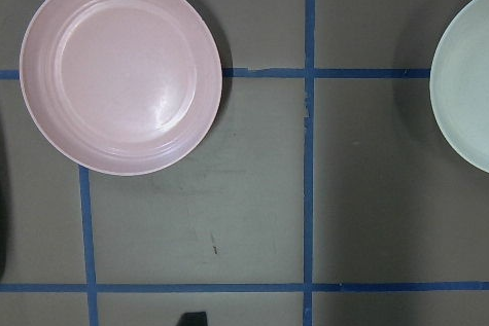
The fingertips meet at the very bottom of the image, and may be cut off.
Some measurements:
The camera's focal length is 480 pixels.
Question: Tell me the sideways distance I'd have to cover to line up with the pink plate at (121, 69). Answer in centimeters. Digits only. Use signs: + is right.
Answer: -21

Question: vertical offset, wrist-cam image, gripper line to the pink plate
Answer in centimeters. Digits only. Use signs: + is up.
Answer: 10

Question: 70 centimetres forward along the gripper axis — would that still leave it short of the pink plate?
Answer: No

